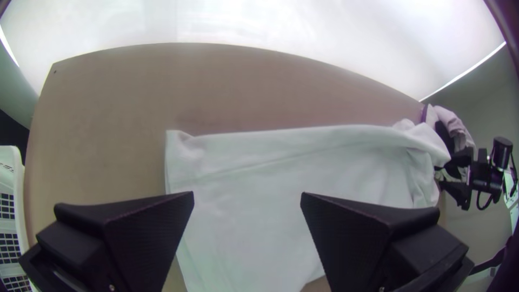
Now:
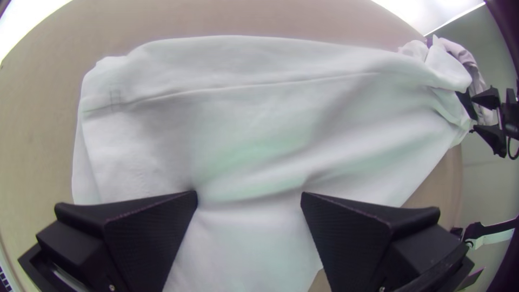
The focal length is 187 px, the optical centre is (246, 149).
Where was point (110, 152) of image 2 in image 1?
hidden
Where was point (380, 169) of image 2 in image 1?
hidden
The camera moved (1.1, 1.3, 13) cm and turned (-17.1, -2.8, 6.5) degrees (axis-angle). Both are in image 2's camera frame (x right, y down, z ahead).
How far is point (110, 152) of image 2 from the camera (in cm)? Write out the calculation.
In image 1: hidden, so can't triangulate
Depth by eye ≈ 9.3 cm
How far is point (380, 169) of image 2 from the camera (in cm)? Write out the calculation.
In image 1: hidden, so can't triangulate
Depth by eye ≈ 11.5 cm
